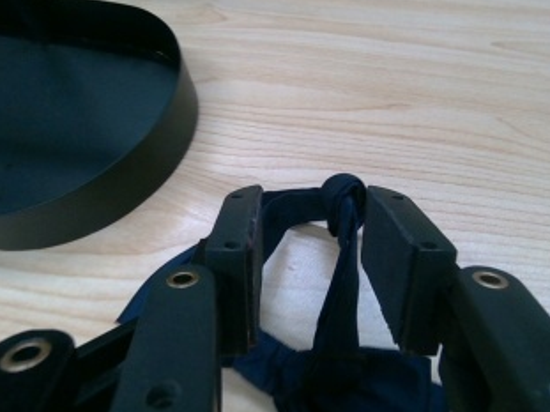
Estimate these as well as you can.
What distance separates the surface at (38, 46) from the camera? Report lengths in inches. 10.6 in.
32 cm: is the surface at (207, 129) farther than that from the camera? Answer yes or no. No.
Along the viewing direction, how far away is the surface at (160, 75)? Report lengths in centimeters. 23.6 cm.
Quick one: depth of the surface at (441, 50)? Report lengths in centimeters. 22.3 cm.
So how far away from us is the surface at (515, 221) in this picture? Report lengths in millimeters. 159 mm.
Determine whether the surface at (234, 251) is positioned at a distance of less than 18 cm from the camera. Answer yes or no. Yes.
